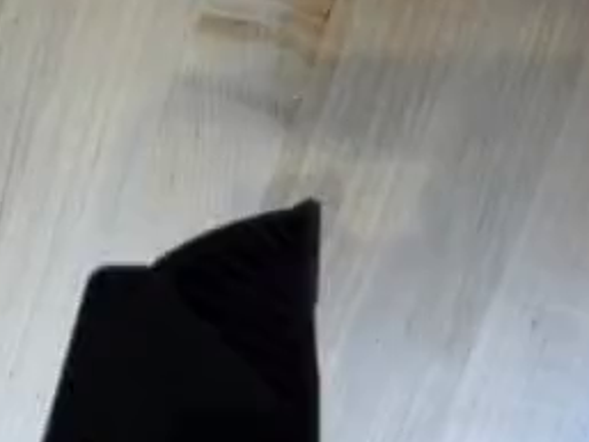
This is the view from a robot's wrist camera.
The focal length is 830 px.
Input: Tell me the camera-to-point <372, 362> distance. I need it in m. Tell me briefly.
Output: From the viewpoint of this photo, point <372, 362> is 0.310 meters away.
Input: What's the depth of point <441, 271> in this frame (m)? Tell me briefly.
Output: Point <441, 271> has a depth from the camera of 0.304 meters.
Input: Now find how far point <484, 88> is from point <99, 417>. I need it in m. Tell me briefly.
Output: The vector from point <99, 417> to point <484, 88> has a length of 0.209 meters.
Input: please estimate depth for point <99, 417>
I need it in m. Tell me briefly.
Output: The range from the camera to point <99, 417> is 0.127 meters.
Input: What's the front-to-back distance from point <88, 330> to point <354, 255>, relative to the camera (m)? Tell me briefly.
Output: In this image, point <354, 255> is behind point <88, 330> by roughly 0.162 meters.
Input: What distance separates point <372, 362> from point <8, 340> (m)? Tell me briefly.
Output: Taking depth into account, point <372, 362> and point <8, 340> are 0.141 meters apart.
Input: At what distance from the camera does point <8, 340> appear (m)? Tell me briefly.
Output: Point <8, 340> lies at roughly 0.328 meters from the camera.
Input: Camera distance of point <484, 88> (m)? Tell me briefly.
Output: The estimated depth of point <484, 88> from the camera is 0.296 meters.
